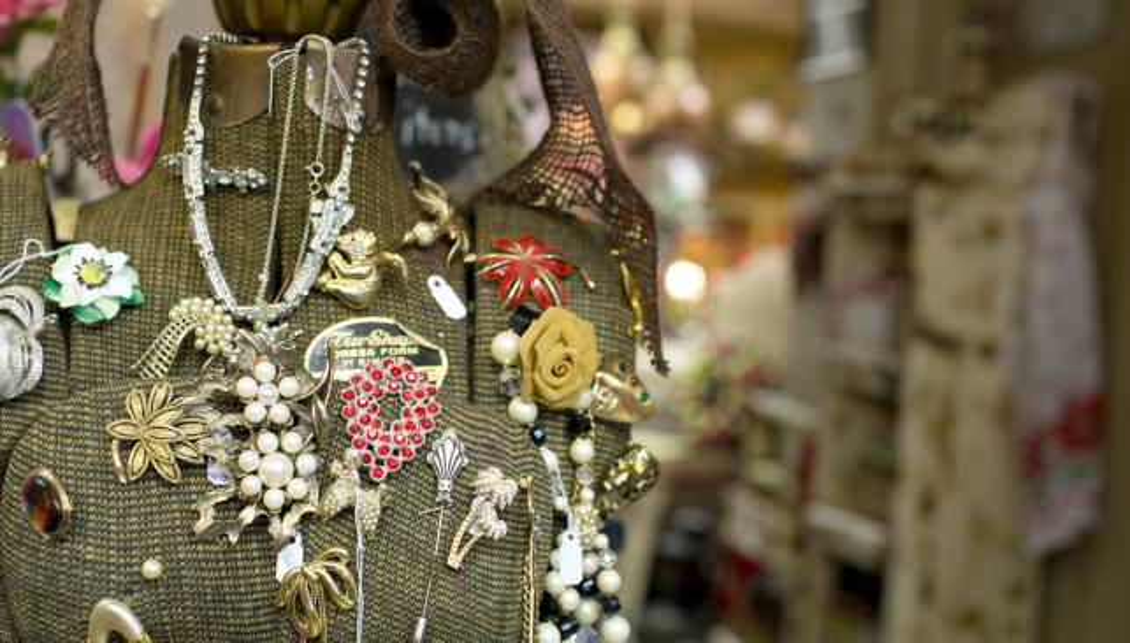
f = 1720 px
How long is the pearl cluster brooch located at 260,440, measured along its longest visible side? 8.7 cm
How long is the red star brooch located at 528,271, measured along its longest visible side? 5.4 cm
How long is the brooch with red stone located at 380,434, measured along its longest visible side? 7.5 cm
Checking: how far is the red star brooch located at 528,271 from my camera right now? 79.6 cm
